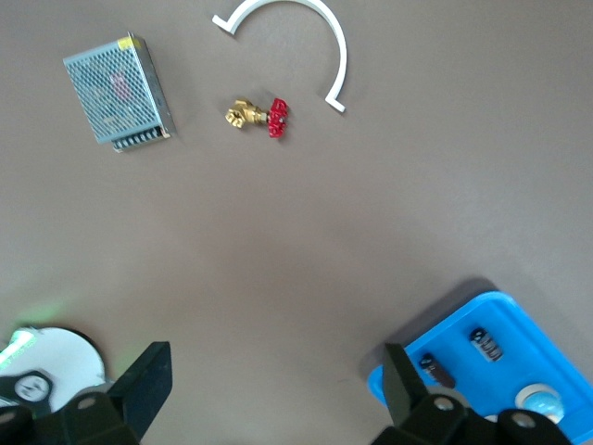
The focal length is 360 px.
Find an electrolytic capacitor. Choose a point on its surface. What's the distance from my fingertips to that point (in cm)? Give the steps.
Where the fingertips would meet: pixel (276, 362), depth ≈ 16.4 cm
Electrolytic capacitor: pixel (480, 338), depth ≈ 54.7 cm
Ahead = object depth - fingertip depth = 54.7 - 16.4 = 38.3 cm
Right of the fingertips ≈ 28.8 cm
Down from the fingertips ≈ 11.0 cm
Distance = √(ahead² + right² + down²) = √(38.3² + 28.8² + 11.0²) = 49.2 cm
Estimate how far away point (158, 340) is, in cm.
62.6
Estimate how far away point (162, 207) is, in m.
0.548
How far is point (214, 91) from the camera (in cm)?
49.2
